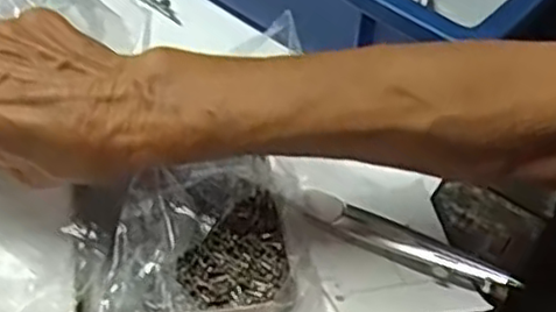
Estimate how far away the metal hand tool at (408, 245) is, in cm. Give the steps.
Edges: (296, 200), (510, 291)
True size across the line of sight ≈ 11.1 cm
Apparent size = √((510 − 296)² + (291 − 200)²) = 233 px
Focal length ≈ 780 px
Depth = focal length × true size / apparent size = 780 × 11.1 / 233 = 37.2 cm
